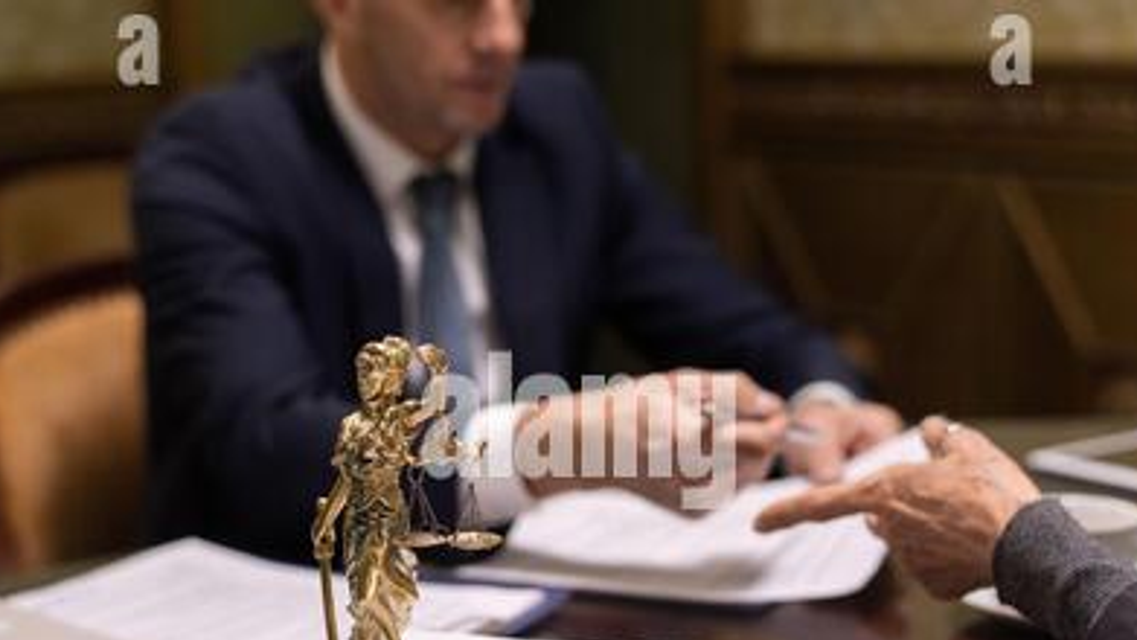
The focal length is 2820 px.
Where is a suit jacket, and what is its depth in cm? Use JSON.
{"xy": [332, 283], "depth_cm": 229.0}
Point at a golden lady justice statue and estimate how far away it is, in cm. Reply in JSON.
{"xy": [385, 548], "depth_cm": 132.0}
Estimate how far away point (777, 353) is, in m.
2.471
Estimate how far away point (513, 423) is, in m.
1.912
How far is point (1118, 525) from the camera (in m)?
1.806
